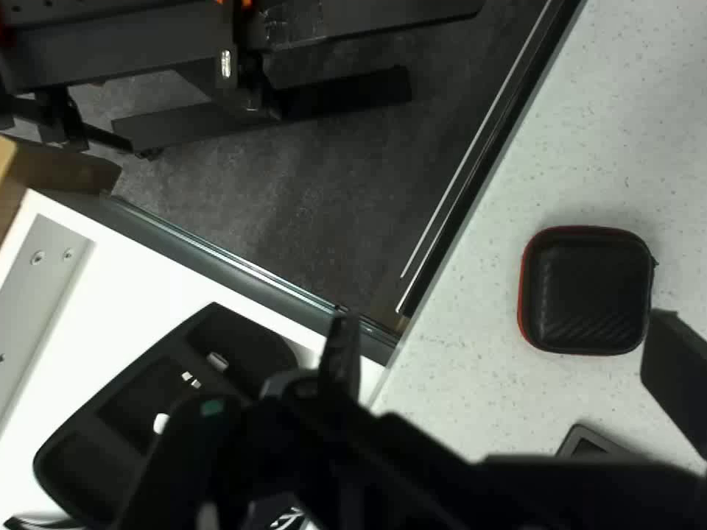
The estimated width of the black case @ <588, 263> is 70 mm.
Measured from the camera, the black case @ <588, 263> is 294 mm away.
